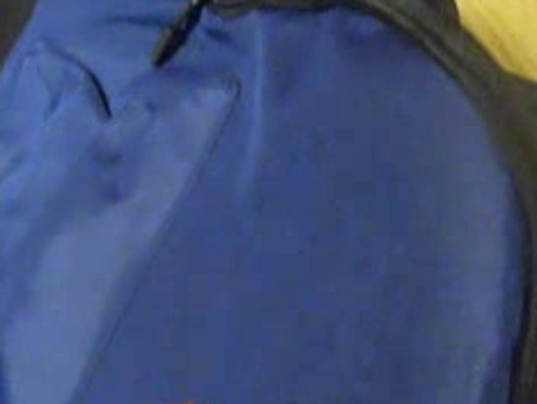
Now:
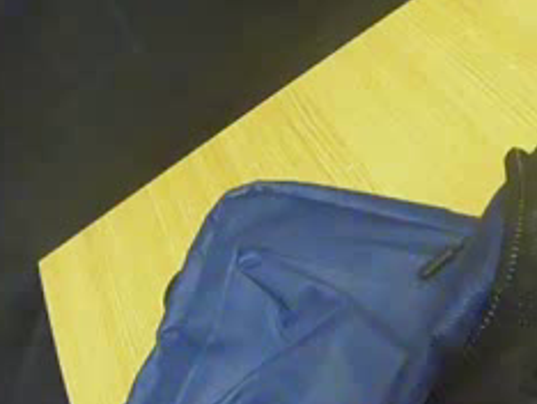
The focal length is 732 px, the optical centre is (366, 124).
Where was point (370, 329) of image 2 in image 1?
[101, 98]
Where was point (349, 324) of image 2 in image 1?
[87, 100]
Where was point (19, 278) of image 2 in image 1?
hidden
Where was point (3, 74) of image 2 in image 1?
out of view
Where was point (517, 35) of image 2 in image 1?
out of view
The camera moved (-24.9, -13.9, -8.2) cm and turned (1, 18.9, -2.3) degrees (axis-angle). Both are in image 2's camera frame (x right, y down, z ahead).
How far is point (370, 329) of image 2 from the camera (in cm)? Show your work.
In image 1: (101, 98)
Lens distortion: too large to triangulate
Estimated depth ≈ 37.8 cm
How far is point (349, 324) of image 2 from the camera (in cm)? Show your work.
In image 1: (87, 100)
Lens distortion: too large to triangulate
Estimated depth ≈ 38.3 cm
